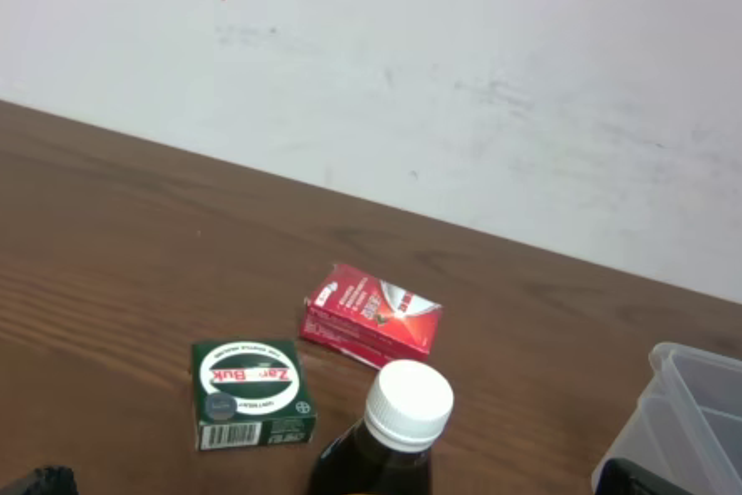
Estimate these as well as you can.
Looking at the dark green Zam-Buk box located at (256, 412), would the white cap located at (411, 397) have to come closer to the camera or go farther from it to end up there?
farther
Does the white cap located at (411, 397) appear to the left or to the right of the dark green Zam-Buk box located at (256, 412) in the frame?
right
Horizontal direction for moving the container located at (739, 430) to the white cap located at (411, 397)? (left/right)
left
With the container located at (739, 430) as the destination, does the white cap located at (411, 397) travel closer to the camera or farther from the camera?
farther
